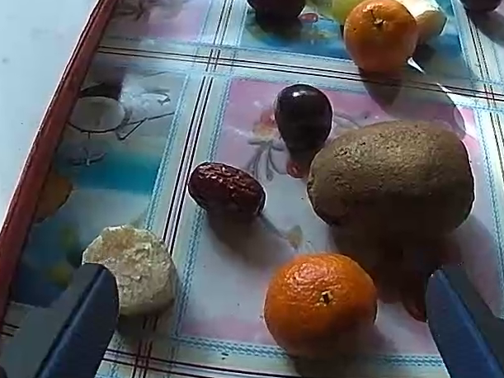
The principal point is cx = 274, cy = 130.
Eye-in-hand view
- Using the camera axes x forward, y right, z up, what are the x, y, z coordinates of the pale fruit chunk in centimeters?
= (16.2, -4.7, -4.5)
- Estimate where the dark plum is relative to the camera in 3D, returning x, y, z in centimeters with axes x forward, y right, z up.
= (20.7, 1.2, 0.9)
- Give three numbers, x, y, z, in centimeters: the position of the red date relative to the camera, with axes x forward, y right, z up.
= (18.5, -1.7, -1.9)
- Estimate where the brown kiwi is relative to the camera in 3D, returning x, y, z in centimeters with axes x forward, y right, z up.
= (17.0, 4.1, -1.6)
